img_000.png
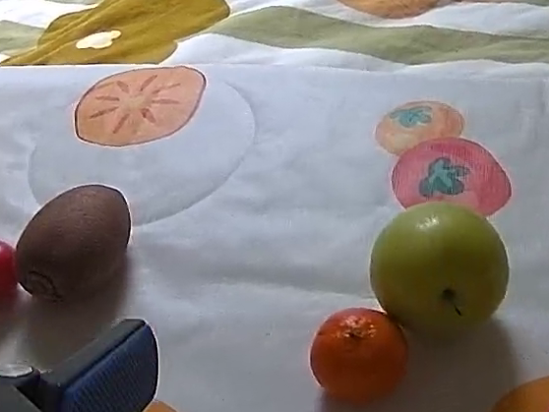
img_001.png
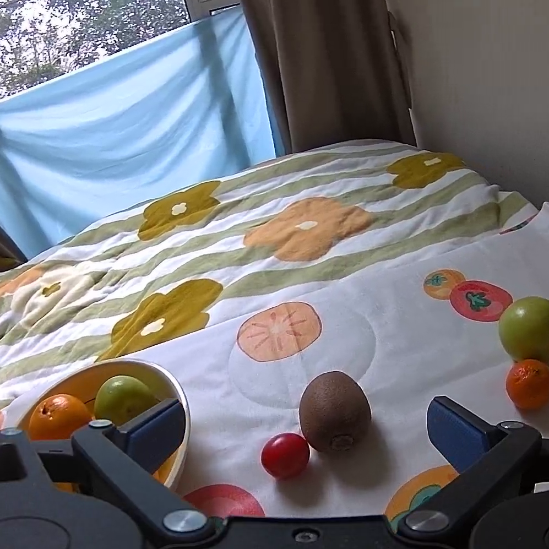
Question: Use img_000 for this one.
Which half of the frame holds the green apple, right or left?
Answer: right

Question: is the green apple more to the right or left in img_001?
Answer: right

